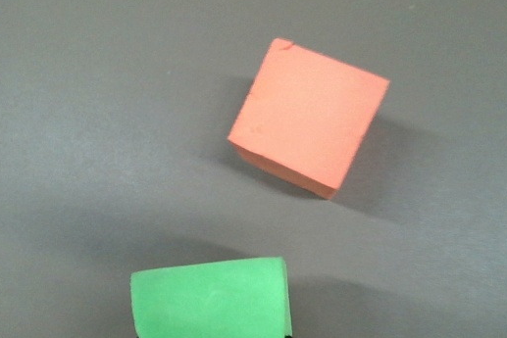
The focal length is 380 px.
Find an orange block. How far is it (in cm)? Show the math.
Location: (310, 107)
Opposite edges: (250, 90), (360, 141)
Span in the image = sqrt((360 - 250)**2 + (141 - 90)**2) = 121 px
Physical span ~ 6.0 cm
Depth = focal length * physical span / span in the image = 380 * 6.0 / 121 = 18.8 cm
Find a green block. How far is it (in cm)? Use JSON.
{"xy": [212, 321], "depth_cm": 13.8}
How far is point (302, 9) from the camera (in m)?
0.252
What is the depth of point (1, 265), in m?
0.285
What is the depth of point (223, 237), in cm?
25.4
